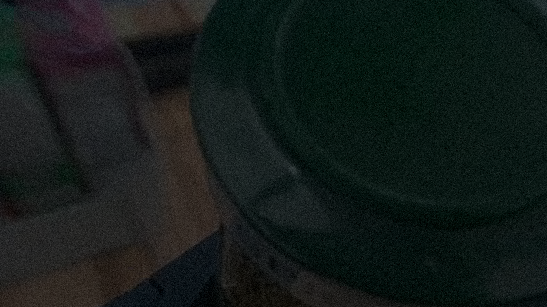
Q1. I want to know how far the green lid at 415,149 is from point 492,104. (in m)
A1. 0.013 m

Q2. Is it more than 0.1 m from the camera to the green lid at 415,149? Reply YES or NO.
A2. NO

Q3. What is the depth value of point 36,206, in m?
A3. 0.299 m

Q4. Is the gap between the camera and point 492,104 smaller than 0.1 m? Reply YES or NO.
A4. YES

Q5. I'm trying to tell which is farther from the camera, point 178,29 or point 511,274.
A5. point 178,29

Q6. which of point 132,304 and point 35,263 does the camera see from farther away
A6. point 35,263

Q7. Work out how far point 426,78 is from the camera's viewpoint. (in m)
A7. 0.060 m

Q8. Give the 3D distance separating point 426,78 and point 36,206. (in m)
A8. 0.299 m

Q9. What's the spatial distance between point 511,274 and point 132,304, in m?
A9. 0.051 m

